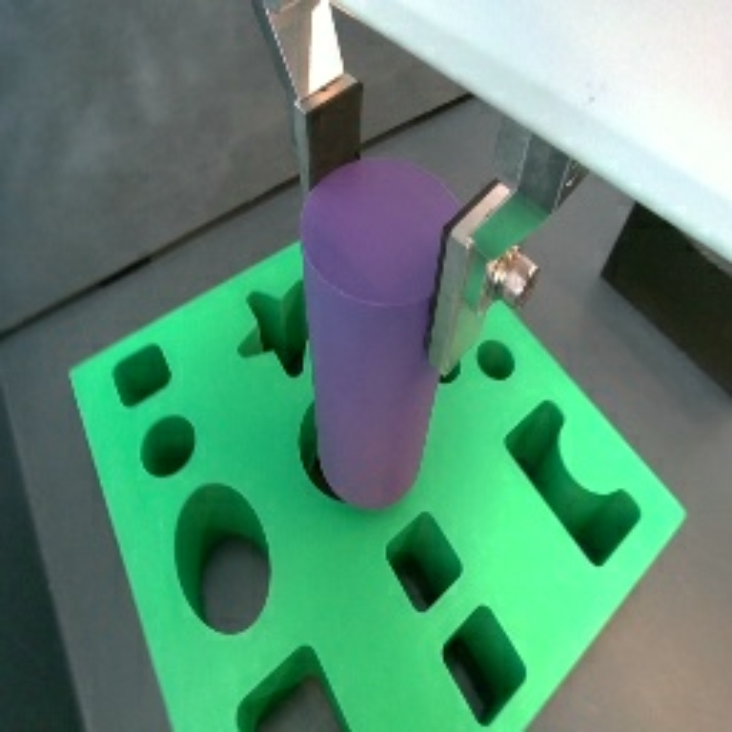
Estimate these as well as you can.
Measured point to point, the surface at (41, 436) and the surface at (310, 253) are 24.1 centimeters apart.
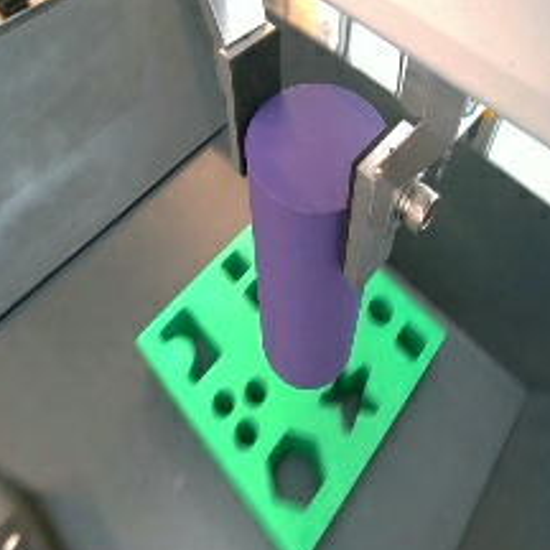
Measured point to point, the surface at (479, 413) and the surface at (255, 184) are 39.8 centimeters apart.
